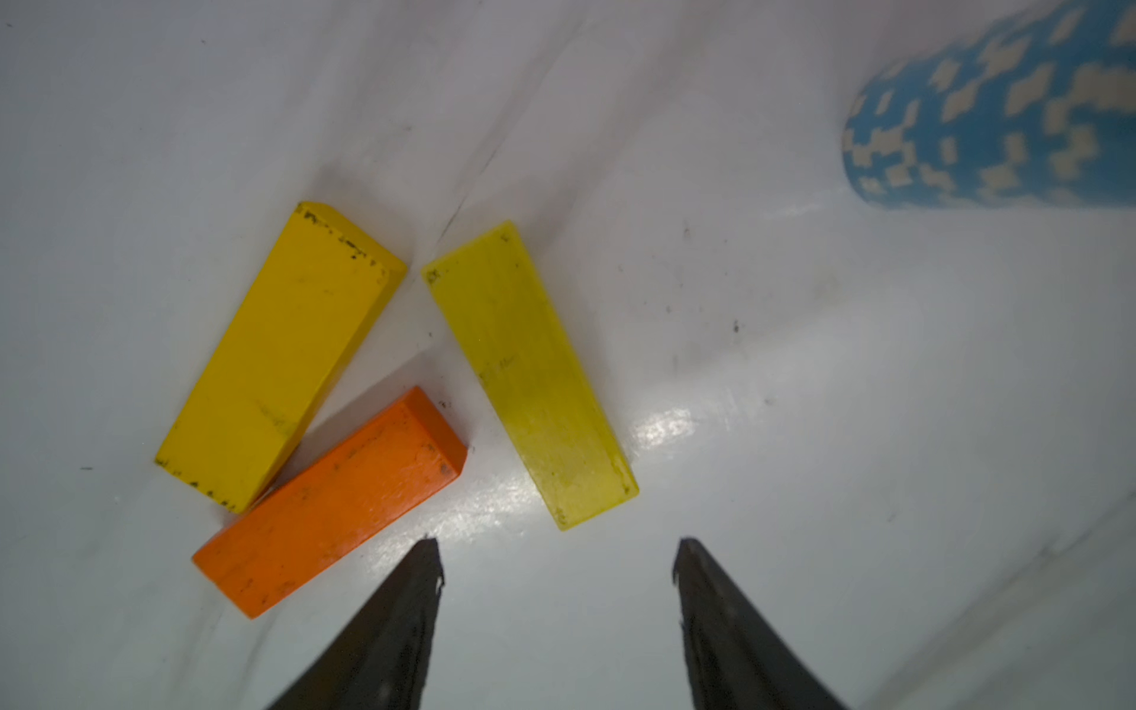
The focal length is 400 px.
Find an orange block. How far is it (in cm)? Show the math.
Pixel: (332, 497)
Edge pixels: (222, 591), (447, 423)
Size in the image = √((447 - 222)² + (591 - 423)²) = 281 px
Actual size ≈ 9.0 cm
Depth = focal length · actual size / size in the image = 400 · 9.0 / 281 = 12.8 cm
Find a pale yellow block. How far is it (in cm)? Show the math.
Pixel: (528, 374)
Edge pixels: (466, 244), (598, 515)
Size in the image = √((598 - 466)² + (515 - 244)²) = 301 px
Actual size ≈ 8.5 cm
Depth = focal length · actual size / size in the image = 400 · 8.5 / 301 = 11.3 cm
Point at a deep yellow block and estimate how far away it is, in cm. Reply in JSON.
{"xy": [277, 357], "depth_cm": 11.3}
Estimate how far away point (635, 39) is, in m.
0.11
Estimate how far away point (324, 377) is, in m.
0.12
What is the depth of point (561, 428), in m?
0.12
